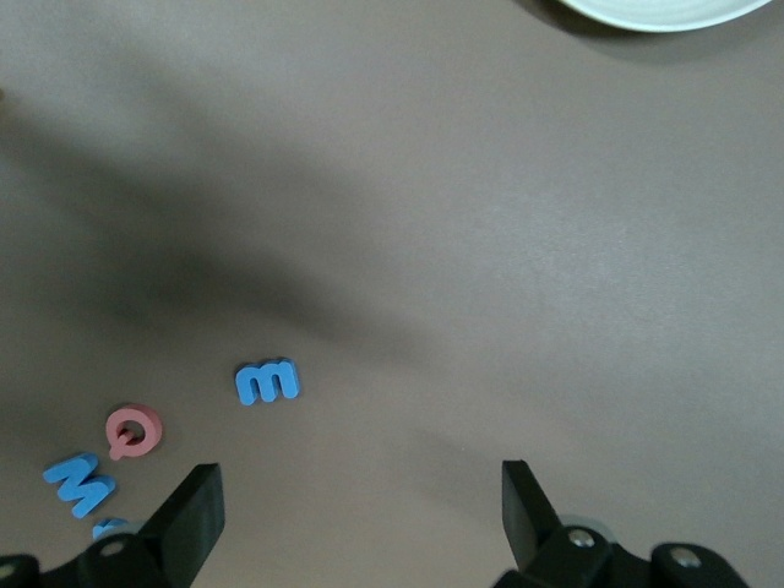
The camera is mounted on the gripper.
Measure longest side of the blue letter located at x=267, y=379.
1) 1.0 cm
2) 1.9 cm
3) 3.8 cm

3)

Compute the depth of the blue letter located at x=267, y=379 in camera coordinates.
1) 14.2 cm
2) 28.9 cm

2)

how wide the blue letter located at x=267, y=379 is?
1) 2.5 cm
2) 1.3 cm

1)

